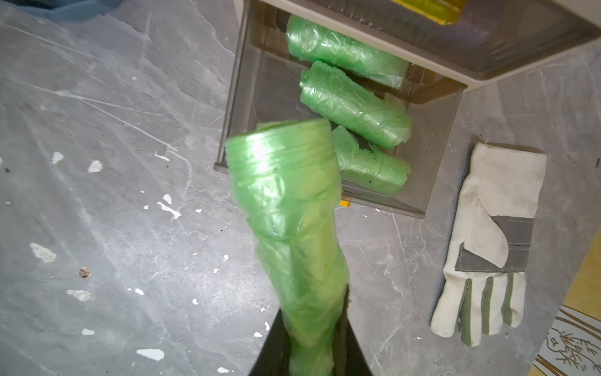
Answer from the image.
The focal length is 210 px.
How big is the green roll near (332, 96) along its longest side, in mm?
118 mm

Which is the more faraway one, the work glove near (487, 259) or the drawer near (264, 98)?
the work glove

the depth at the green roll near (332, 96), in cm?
19.2 cm

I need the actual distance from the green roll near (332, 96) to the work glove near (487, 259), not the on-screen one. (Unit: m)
0.302 m

